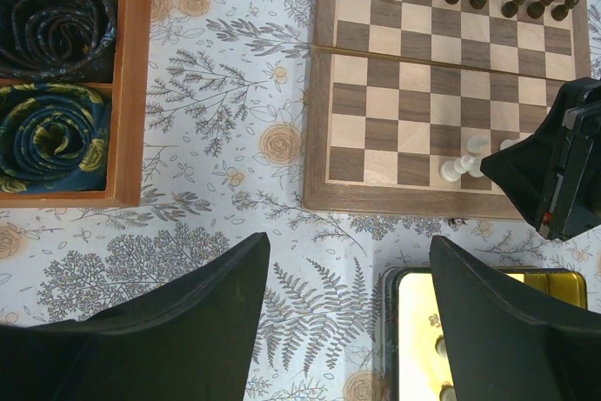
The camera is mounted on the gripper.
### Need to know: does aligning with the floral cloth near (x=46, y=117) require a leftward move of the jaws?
Yes

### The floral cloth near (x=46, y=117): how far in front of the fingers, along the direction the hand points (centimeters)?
About 14.8 cm along the axis.

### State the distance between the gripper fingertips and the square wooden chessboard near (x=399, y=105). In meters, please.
Close to 0.227 m.

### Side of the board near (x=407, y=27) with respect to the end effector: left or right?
From what I can see, right.

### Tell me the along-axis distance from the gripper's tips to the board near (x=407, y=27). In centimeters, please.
27.5 cm.

